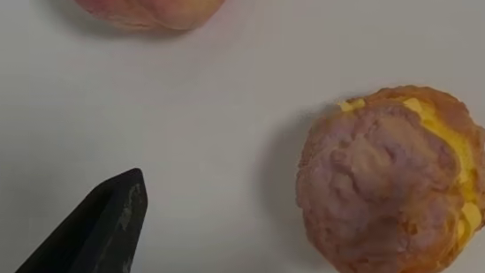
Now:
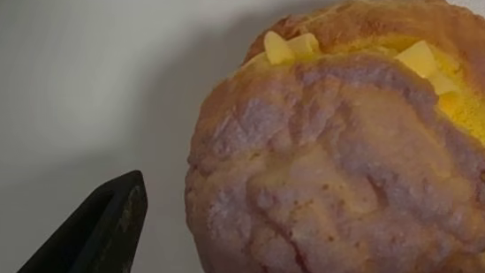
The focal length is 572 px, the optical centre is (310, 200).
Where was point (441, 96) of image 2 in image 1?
[423, 120]
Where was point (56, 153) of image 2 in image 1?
[218, 183]
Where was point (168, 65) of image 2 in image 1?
[285, 134]
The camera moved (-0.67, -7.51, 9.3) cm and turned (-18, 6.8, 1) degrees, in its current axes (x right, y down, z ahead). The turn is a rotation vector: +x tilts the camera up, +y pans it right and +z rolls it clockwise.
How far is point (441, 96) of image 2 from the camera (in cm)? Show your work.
Match in image 1: (423, 120)
Lens distortion: small
Without the rotation = (423, 120) rotated by (18, -6.8, -1) degrees = (358, -77)
Disparity in y = -77 - 96 = -173 px
Pixels from centre = -77 - 200 = -277 px
Depth = (focal length * move down - pixels from centre * move ahead) / disparity = (572 * (-7.51) - (-277) * 9.3) / (-173) = (-4295.72 - (-2576.1)) / (-173) = -1719.62 / (-173) = 9.9 cm
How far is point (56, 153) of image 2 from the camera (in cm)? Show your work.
Match in image 1: (218, 183)
Lens distortion: small
Without the rotation = (218, 183) rotated by (18, -6.8, -1) degrees = (136, -6)
Disparity in y = -6 - 153 = -159 px
Pixels from centre = -6 - 200 = -206 px
Depth = (focal length * move down - pixels from centre * move ahead) / disparity = (572 * (-7.51) - (-206) * 9.3) / (-159) = (-4295.72 - (-1915.8)) / (-159) = -2379.92 / (-159) = 15.0 cm
